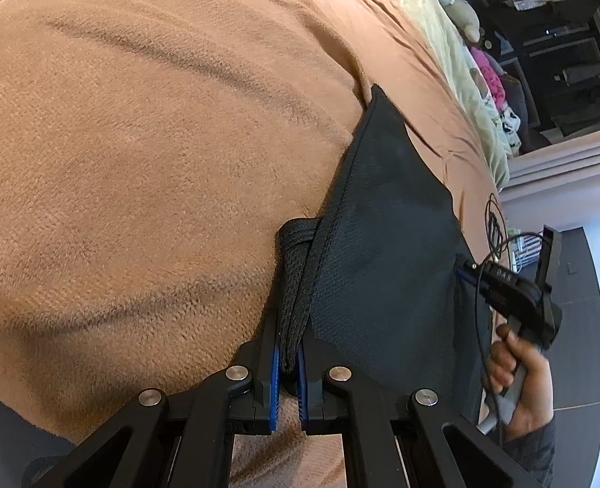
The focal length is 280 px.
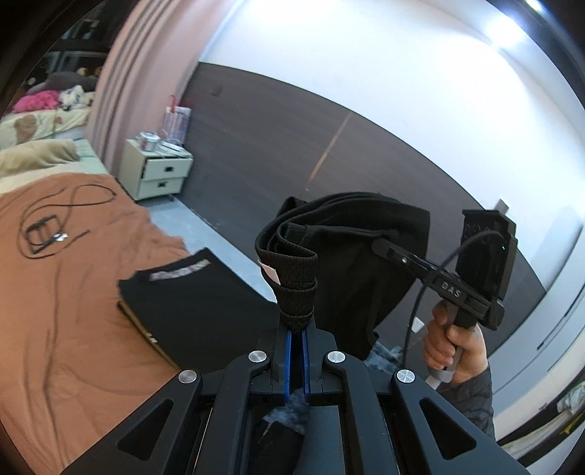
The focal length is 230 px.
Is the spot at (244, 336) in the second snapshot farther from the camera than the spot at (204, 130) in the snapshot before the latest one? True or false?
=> True
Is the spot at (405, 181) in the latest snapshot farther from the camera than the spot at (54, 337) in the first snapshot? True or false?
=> True
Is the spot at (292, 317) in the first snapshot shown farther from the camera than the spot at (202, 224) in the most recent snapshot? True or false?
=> False
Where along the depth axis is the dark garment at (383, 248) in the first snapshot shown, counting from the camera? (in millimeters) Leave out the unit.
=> 189
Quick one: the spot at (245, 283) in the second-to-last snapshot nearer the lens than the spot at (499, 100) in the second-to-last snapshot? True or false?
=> True
